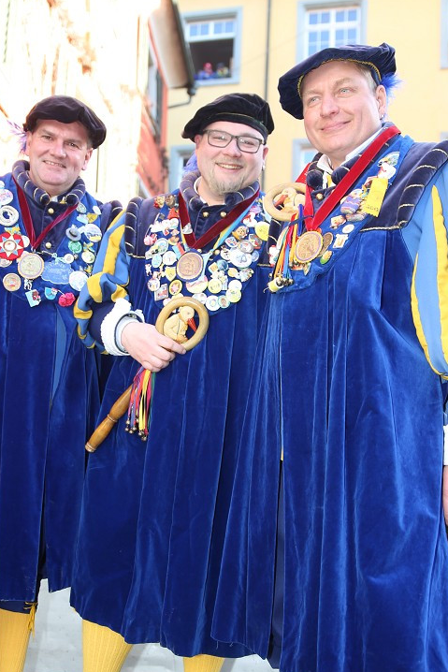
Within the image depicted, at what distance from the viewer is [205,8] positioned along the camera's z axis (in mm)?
16320

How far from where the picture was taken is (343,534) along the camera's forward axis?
5.72 ft

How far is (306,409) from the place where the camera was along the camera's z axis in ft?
6.30

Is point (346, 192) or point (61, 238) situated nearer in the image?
point (346, 192)

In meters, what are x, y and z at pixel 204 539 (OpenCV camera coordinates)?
(-0.06, 0.57, 2.14)

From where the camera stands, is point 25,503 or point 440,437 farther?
point 25,503

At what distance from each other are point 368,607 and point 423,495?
11.1 inches

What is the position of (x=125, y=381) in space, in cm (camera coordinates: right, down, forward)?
(-32, 15, 247)

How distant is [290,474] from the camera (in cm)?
191

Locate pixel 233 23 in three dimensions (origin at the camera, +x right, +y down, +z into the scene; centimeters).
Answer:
(18, -636, 1609)

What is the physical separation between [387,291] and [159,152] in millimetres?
12112

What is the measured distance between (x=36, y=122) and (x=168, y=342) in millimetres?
997

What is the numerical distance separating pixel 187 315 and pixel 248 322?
192 millimetres

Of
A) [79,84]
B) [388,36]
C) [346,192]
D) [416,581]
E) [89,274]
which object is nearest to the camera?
[416,581]

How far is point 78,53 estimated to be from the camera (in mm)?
8064

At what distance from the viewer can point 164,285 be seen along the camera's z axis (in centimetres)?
243

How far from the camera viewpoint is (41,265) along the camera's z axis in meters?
2.50

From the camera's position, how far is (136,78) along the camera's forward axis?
36.1 feet

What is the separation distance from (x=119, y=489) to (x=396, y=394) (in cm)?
95

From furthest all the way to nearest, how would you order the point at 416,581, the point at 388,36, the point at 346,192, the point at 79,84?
the point at 388,36, the point at 79,84, the point at 346,192, the point at 416,581

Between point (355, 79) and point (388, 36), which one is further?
point (388, 36)

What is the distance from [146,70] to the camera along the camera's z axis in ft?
38.6

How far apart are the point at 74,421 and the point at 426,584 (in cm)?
125
